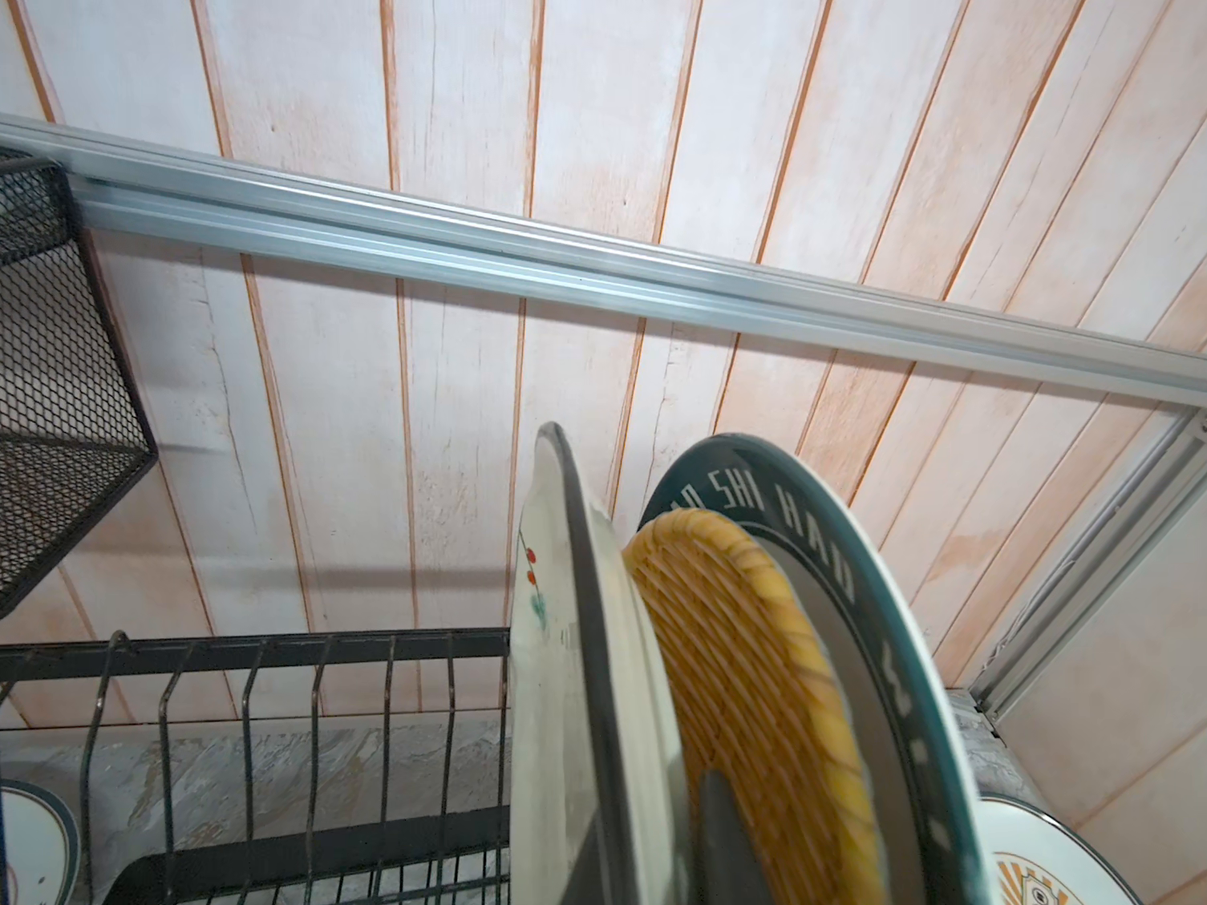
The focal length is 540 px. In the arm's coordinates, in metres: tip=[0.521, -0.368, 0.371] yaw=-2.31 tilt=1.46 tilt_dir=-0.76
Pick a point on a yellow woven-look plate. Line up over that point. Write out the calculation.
Yellow woven-look plate: pixel (816, 826)
Going straight down, the gripper lands at: (659, 809)
Error right in the image ≈ 0.027 m
Error up in the image ≈ -0.003 m
Image right, in the arm's axes = (cos(yaw), sin(yaw)) = (cos(-2.31), sin(-2.31)) = (-0.674, -0.739)
Image up, in the arm's axes = (-sin(yaw), cos(yaw)) = (0.739, -0.674)
Move = error right × image right + error up × image up = 0.027 × (-0.674, -0.739) + (-0.003) × (0.739, -0.674) = (-0.020, -0.018) m
New position = tip + move = (0.521, -0.368) + (-0.020, -0.018) = (0.501, -0.386) m
Length of the move = √((-0.020)² + (-0.018)²) = 0.027 m
Lined up before the move (within 0.02 m)? 0.027 ≥ 0.02, so no
